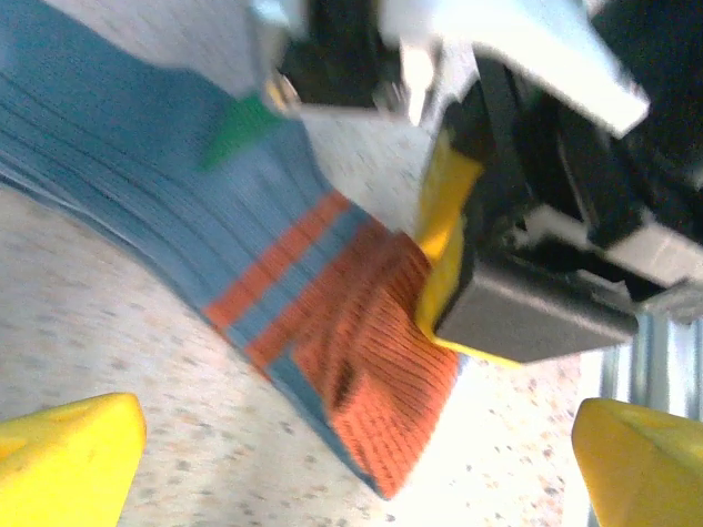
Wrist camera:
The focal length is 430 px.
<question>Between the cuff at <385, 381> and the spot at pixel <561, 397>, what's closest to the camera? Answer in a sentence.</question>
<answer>Checking the cuff at <385, 381> against the spot at pixel <561, 397>, the one with less depth is the cuff at <385, 381>.</answer>
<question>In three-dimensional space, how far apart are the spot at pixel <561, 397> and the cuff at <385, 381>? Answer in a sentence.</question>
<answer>Taking depth into account, the spot at pixel <561, 397> and the cuff at <385, 381> are 89 millimetres apart.</answer>
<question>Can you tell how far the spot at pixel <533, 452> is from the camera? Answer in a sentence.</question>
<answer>The range from the camera to the spot at pixel <533, 452> is 172 millimetres.</answer>
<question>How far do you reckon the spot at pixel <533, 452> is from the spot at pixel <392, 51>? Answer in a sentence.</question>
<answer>Measured point to point, the spot at pixel <533, 452> and the spot at pixel <392, 51> are 161 millimetres apart.</answer>
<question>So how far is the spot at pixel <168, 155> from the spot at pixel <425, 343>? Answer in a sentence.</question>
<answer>The spot at pixel <425, 343> lies at a distance from the spot at pixel <168, 155> of about 118 millimetres.</answer>
